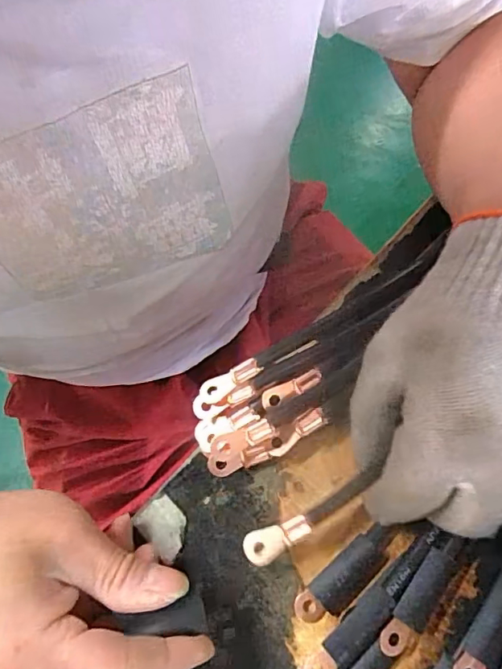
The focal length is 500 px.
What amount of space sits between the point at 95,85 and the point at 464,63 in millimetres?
228

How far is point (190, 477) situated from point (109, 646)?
9.8 centimetres

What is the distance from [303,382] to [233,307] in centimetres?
16.2

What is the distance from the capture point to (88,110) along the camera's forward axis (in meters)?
0.233

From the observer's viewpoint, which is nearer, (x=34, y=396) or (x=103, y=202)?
(x=103, y=202)

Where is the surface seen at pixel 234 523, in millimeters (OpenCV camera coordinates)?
(-9, 105, 280)

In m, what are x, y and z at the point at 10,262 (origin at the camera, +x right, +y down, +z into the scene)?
(-0.125, -0.037, 0.262)

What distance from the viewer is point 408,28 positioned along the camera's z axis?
32.0 cm

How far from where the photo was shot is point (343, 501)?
260mm

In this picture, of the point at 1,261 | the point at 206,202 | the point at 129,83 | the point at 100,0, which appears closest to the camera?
the point at 100,0

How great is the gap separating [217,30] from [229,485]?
0.764ft

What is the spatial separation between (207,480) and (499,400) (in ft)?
0.534

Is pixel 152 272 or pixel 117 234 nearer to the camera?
pixel 117 234

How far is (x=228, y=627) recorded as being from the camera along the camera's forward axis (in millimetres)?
262

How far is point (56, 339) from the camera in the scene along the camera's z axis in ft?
1.070

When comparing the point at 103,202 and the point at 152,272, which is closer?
the point at 103,202

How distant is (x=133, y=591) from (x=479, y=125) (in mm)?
296

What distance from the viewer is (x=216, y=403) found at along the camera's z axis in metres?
0.285

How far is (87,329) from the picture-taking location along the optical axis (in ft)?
1.065

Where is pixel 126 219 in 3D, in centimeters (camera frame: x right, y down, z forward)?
(-6.9, -6.4, 28.0)

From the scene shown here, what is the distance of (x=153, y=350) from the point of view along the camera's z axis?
1.305 ft

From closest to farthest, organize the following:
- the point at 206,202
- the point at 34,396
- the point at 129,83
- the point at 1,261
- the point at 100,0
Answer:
the point at 100,0 → the point at 129,83 → the point at 1,261 → the point at 206,202 → the point at 34,396

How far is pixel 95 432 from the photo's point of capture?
1.480ft
